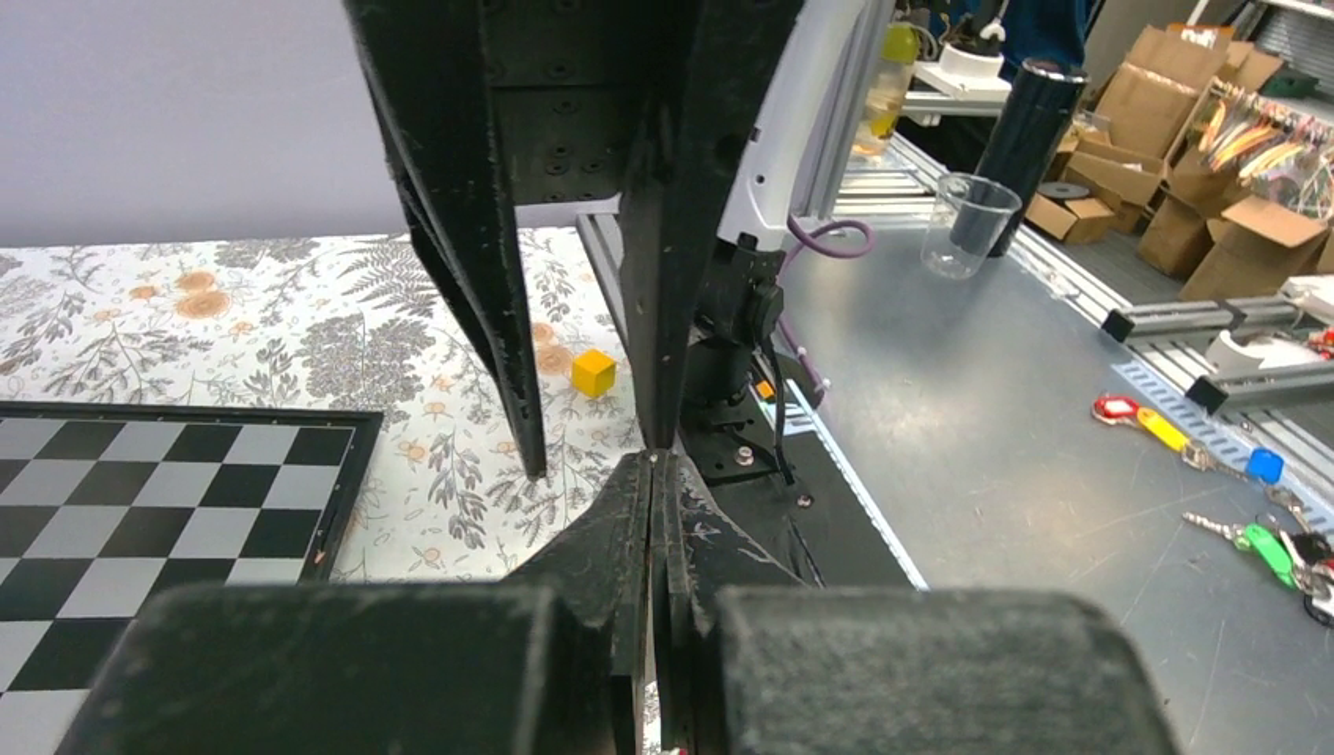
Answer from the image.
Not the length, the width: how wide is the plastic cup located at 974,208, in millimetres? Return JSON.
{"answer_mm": 71}

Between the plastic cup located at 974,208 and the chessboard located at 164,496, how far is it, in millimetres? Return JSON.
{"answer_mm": 724}

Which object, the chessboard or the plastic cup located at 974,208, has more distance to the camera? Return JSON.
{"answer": "plastic cup"}

